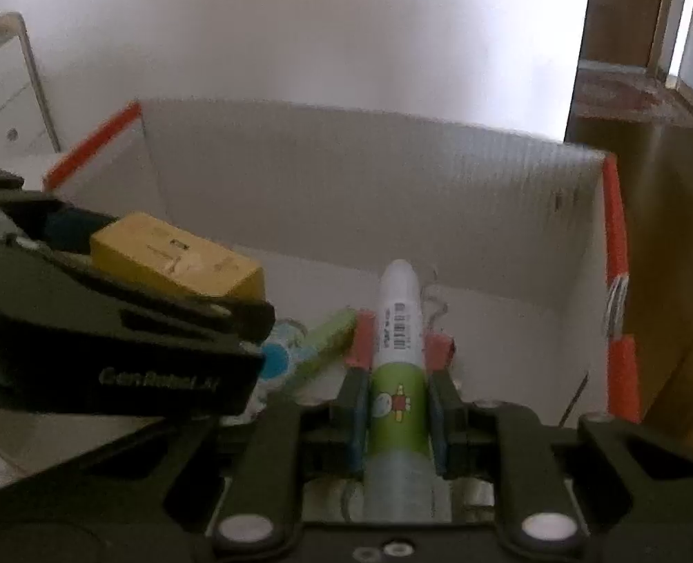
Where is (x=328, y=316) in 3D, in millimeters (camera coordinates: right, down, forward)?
(-10, 20, 288)

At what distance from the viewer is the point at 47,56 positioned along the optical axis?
0.976 meters

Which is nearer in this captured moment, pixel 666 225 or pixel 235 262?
pixel 235 262

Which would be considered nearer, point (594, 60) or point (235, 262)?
point (235, 262)

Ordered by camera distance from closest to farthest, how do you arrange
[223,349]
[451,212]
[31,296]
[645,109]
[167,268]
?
[31,296]
[223,349]
[167,268]
[451,212]
[645,109]

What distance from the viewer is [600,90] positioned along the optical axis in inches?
82.47

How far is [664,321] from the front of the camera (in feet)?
3.787

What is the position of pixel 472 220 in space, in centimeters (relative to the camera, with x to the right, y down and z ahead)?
(6.5, -3.2, 26.1)

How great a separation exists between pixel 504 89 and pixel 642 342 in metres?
0.702

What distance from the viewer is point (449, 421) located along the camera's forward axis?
110mm

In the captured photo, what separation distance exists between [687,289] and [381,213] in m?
1.330

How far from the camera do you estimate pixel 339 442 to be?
0.344 feet

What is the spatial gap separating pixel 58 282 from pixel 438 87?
103.8 centimetres

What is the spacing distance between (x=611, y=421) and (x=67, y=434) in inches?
10.09

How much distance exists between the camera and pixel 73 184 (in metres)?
0.243

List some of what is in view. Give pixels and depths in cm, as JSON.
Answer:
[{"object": "barcode", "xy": [400, 327], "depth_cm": 16.7}]

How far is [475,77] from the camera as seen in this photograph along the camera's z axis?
3.265 ft

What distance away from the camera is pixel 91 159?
25.2cm
